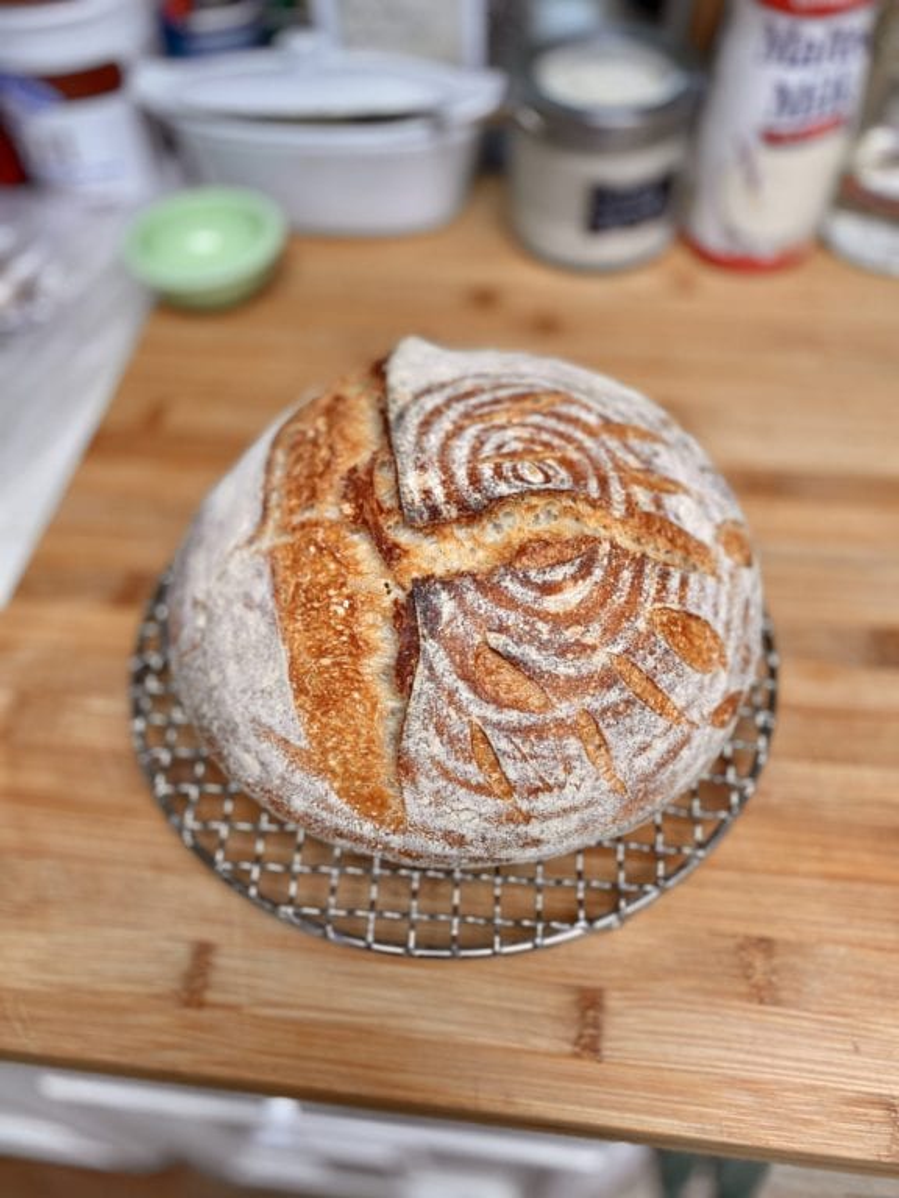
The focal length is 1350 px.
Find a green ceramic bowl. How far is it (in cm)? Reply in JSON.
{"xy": [206, 245], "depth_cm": 79.9}
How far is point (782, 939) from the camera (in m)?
0.561
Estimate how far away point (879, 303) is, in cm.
78.9
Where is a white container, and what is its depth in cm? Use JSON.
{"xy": [325, 145], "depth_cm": 76.8}
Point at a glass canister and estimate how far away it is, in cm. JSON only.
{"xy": [601, 148], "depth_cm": 72.7}
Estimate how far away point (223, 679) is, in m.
0.550
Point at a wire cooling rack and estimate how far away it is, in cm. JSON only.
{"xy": [426, 894], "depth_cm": 56.6}
